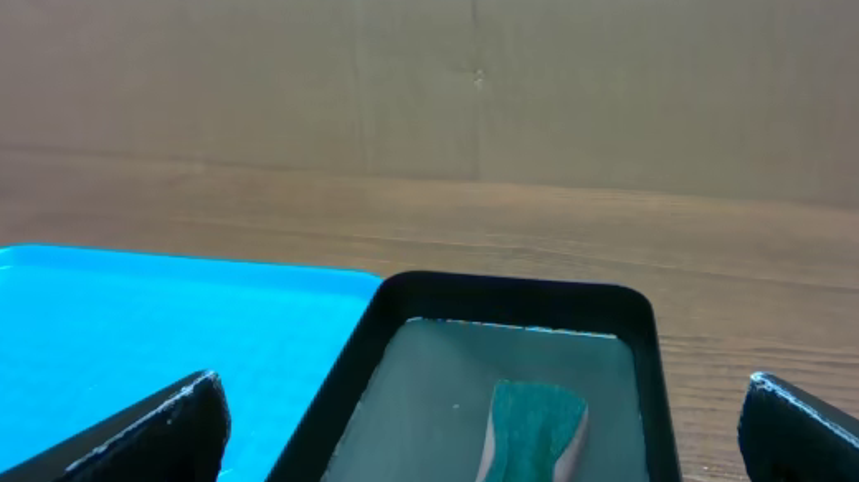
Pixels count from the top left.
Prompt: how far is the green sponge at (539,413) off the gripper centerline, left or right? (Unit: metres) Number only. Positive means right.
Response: 0.031

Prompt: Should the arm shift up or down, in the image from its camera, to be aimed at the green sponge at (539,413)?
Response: down

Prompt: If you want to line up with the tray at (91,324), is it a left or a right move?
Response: left

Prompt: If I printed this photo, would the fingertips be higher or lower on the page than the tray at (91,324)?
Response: lower

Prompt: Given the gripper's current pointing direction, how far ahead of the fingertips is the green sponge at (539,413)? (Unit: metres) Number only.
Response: 0.145

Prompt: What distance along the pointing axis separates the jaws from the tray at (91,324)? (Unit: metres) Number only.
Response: 0.262

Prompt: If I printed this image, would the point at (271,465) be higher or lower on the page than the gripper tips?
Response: lower

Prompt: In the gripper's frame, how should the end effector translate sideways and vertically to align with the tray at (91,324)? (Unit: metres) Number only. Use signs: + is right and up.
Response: [-0.304, -0.185]

